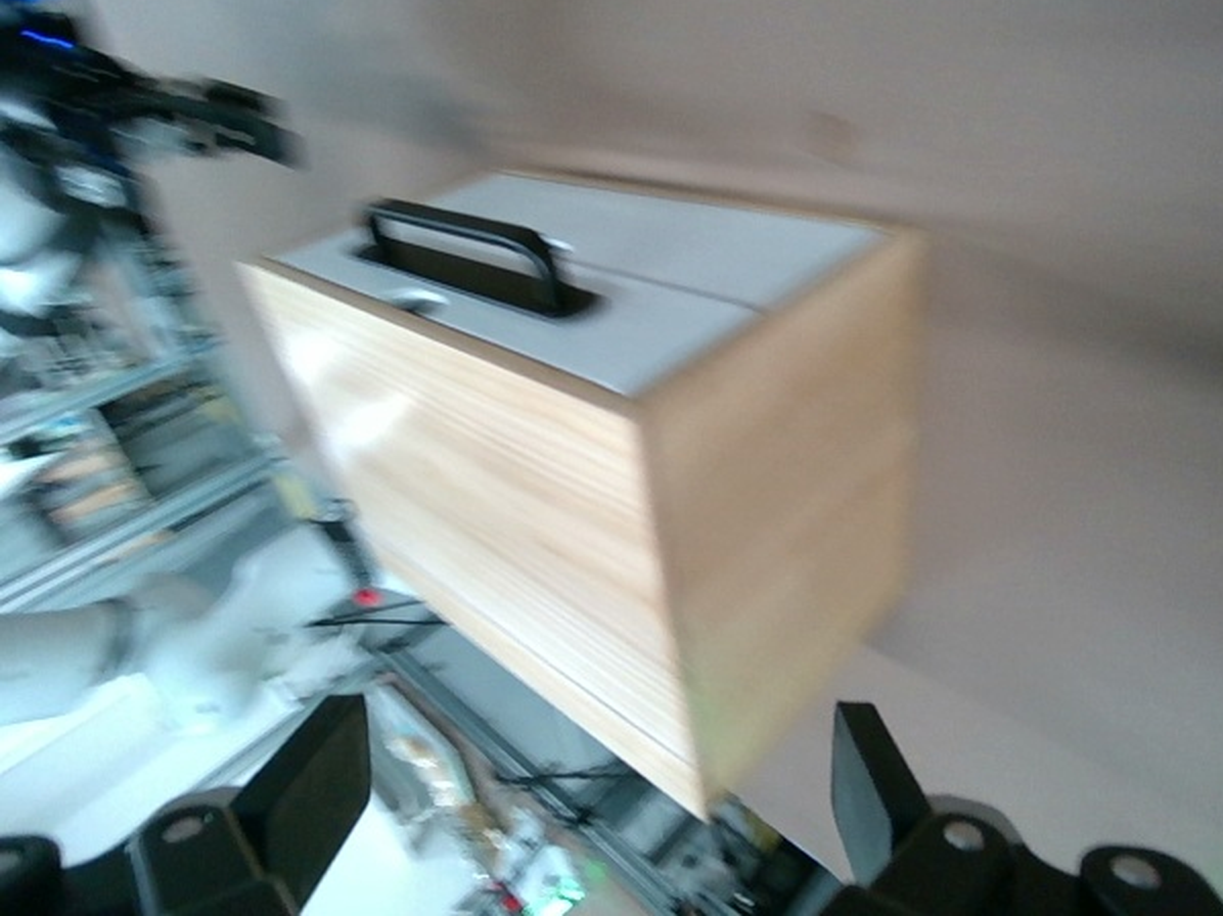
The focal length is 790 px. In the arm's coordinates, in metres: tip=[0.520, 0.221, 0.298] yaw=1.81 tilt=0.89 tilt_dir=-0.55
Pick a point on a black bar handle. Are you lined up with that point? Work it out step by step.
Black bar handle: pixel (524, 242)
Where the gripper would land, going straight down: (1061, 255)
Gap right in the picture ≈ -0.187 m
Gap up in the picture ≈ -0.007 m
Picture right, in the arm's axes = (cos(yaw), sin(yaw)) = (cos(1.81), sin(1.81)) = (-0.237, 0.972)
Picture up, in the arm's axes = (-sin(yaw), cos(yaw)) = (-0.972, -0.237)
Move = gap right × picture right + gap up × picture up = -0.187 × (-0.237, 0.972) + (-0.007) × (-0.972, -0.237) = (0.051, -0.180) m
Target = tip + move = (0.520, 0.221) + (0.051, -0.180) = (0.571, 0.041) m
Length of the move = √(0.051² + (-0.180)²) = 0.187 m
Lined up (within 0.02 m)? 0.187 ≥ 0.02, so no
